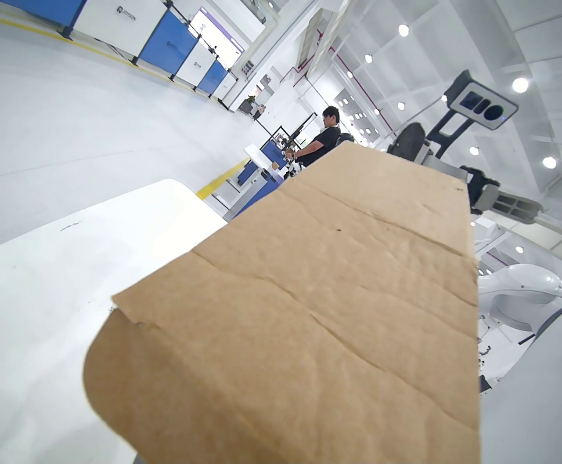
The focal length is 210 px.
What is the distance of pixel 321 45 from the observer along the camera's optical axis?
5.249 metres

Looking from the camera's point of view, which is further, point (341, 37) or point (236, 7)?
point (341, 37)

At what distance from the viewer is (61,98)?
4.893 feet

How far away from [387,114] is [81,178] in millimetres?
7226

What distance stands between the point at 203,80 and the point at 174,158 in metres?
4.118

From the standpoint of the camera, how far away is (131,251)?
1.169 feet

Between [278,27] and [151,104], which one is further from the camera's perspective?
[278,27]

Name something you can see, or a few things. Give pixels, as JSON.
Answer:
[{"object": "carton", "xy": [307, 307]}]

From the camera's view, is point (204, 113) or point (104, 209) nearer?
point (104, 209)

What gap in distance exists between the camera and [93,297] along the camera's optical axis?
267 mm

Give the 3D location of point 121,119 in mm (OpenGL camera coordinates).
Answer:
(-1491, 1154, -1973)

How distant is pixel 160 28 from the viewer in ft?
10.254

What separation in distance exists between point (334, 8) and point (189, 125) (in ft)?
14.142

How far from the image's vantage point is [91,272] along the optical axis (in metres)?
0.284

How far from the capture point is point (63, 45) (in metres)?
1.998

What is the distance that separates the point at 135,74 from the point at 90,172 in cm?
294.3

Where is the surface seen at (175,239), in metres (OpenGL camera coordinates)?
(-0.213, -0.005, -0.455)

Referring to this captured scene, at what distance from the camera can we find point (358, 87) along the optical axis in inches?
217.95
